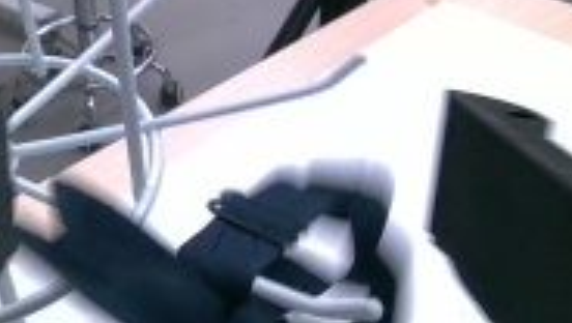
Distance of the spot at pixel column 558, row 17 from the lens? Approximately 681 millimetres.
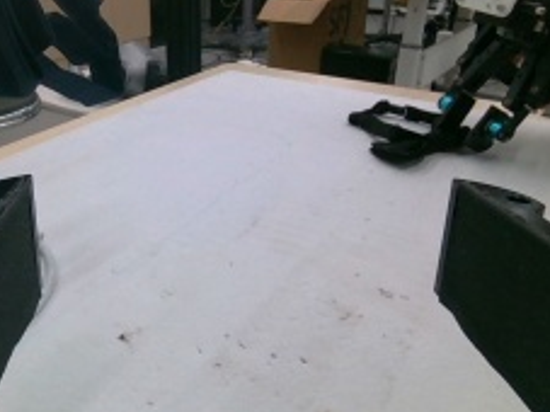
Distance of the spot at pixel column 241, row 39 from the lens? Approximately 3609 millimetres.
